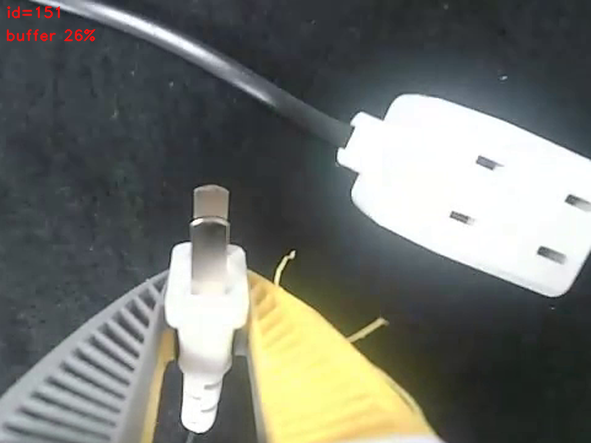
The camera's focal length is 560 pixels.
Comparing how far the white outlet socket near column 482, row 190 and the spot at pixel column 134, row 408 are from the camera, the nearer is the spot at pixel column 134, row 408.
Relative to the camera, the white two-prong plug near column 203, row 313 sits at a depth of 10.7 cm.
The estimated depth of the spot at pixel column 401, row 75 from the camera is 13.5 cm.
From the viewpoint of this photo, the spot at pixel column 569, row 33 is 13.9 cm away.
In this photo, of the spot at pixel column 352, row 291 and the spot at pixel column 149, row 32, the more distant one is the spot at pixel column 352, row 291.
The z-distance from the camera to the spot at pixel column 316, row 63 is 13.2 cm.
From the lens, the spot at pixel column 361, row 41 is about 13.2 cm away.
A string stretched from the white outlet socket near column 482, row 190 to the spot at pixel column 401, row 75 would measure 3.4 cm.
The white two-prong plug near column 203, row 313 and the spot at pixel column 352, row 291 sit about 4.9 cm from each other.
